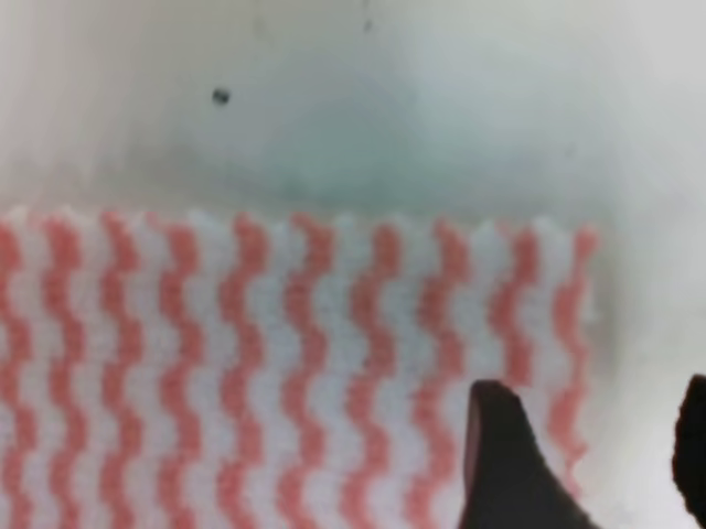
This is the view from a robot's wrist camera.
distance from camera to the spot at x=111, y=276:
155 mm.
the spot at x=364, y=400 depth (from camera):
150 mm.
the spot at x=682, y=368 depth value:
147 mm.
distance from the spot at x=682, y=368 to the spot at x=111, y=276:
128 mm.
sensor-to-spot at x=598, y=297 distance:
146 mm.
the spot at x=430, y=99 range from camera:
149 mm.
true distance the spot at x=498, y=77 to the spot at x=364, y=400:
77 mm.
